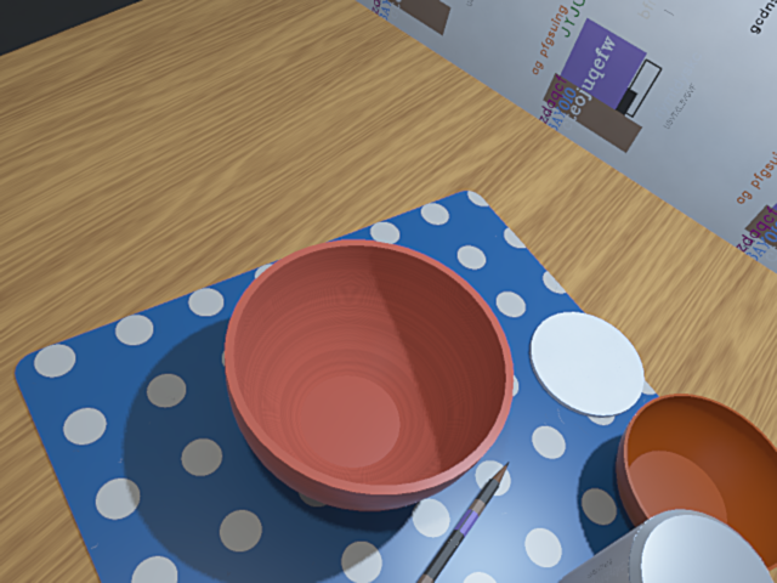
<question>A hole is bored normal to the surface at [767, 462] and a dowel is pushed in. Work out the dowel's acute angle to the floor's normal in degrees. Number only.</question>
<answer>77</answer>
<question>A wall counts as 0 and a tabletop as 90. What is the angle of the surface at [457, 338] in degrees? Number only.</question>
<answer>17</answer>
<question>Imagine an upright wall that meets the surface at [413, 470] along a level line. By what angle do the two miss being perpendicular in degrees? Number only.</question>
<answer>48</answer>
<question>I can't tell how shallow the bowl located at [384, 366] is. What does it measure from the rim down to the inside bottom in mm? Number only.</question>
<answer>85</answer>
